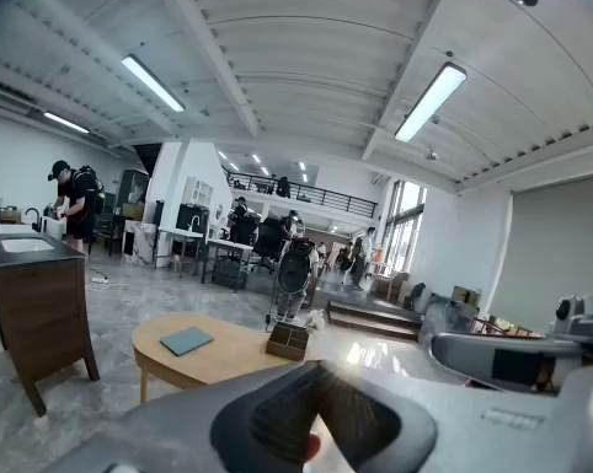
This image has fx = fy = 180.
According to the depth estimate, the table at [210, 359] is 2 feet from the camera.
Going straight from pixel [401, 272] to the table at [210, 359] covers 14 feet.
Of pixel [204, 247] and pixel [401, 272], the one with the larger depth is pixel [401, 272].
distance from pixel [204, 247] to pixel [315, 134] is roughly 9 feet
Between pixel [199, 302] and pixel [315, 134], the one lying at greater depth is pixel [315, 134].
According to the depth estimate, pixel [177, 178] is 11 feet from the camera.
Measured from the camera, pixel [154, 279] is 8 feet away.
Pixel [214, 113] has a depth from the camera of 9 feet.
